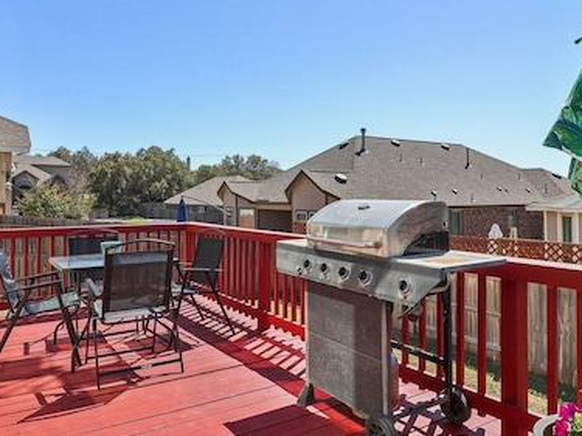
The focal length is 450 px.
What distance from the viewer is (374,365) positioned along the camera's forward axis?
8.24 ft

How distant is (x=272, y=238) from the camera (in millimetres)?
4395

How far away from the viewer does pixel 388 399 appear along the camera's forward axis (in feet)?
8.18

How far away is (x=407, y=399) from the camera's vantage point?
3.09 meters

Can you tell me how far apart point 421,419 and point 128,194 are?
4059cm

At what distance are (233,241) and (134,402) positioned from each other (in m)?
2.42

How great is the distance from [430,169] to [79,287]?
68.5 feet

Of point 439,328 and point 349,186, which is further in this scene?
point 349,186

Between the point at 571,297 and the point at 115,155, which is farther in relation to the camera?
the point at 115,155

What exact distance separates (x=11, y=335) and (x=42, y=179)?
37.7m

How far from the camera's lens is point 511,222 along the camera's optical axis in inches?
914

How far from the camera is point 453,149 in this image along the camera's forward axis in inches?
1000

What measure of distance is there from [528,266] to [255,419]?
185cm

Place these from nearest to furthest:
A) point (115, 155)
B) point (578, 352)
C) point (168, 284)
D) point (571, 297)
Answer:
point (578, 352)
point (168, 284)
point (571, 297)
point (115, 155)

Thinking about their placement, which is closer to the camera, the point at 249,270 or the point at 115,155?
the point at 249,270

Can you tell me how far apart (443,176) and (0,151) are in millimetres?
19017

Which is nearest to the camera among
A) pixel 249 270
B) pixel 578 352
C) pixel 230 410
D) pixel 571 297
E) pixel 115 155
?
pixel 578 352

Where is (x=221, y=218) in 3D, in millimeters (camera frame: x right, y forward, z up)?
(-5041, 31538, 26)

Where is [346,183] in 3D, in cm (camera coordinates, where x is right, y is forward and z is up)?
(235, 1998, 152)

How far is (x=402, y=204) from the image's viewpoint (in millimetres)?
2626

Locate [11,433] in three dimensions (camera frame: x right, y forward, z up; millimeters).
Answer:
(-1671, 2595, -1284)

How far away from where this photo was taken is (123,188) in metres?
39.9

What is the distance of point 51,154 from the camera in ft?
197
